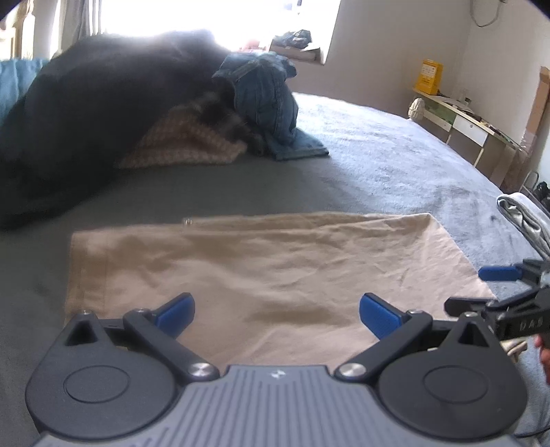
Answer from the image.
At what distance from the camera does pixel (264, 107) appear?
Roughly 36.6cm.
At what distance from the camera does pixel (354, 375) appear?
Roughly 5.6cm.
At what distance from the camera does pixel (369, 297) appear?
Roughly 12.2cm.
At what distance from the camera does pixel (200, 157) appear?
Roughly 35.5cm.
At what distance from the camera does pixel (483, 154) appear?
Roughly 116.7cm.
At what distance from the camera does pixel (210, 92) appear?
Roughly 34.6cm.
